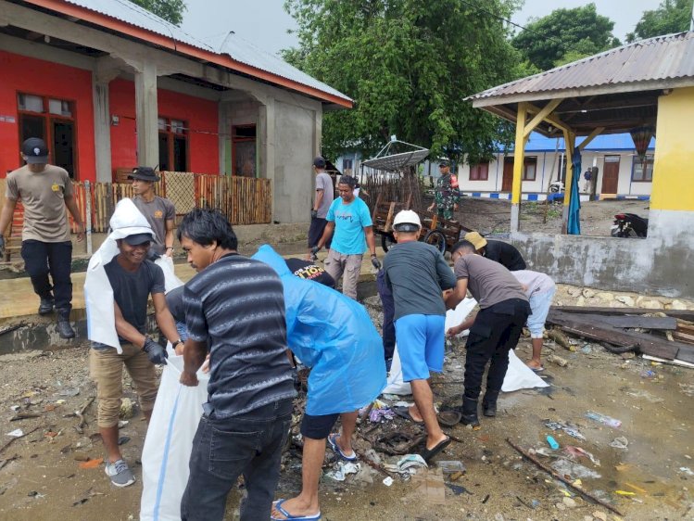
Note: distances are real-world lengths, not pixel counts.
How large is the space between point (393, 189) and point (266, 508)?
10020 mm

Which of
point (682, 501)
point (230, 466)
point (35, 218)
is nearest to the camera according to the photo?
point (230, 466)

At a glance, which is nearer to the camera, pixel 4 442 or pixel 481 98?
pixel 4 442

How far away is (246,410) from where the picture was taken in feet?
6.40

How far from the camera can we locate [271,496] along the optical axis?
2216 mm

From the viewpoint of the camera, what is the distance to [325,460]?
330 centimetres

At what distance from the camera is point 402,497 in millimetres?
2991

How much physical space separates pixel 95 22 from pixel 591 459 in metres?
8.19

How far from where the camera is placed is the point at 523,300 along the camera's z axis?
4021 millimetres

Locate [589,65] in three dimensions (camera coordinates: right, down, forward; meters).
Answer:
(4.27, -3.43, 8.79)

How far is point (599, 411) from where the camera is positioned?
4.40 m

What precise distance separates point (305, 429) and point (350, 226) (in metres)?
3.39

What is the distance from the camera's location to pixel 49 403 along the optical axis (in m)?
3.94

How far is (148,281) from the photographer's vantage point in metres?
2.89

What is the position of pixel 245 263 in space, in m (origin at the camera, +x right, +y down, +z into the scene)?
(-0.41, 0.01, 1.99)

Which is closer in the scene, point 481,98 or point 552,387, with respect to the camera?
point 552,387

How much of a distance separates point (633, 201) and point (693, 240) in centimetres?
1709

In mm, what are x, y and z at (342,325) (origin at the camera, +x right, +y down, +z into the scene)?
(-24, 338, 2586)

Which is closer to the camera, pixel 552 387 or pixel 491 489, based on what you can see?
pixel 491 489

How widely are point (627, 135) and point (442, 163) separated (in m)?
18.6

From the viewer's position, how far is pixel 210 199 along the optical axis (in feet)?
32.4

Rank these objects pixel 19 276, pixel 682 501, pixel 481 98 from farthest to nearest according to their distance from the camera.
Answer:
1. pixel 481 98
2. pixel 19 276
3. pixel 682 501

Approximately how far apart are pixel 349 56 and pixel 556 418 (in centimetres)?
1501
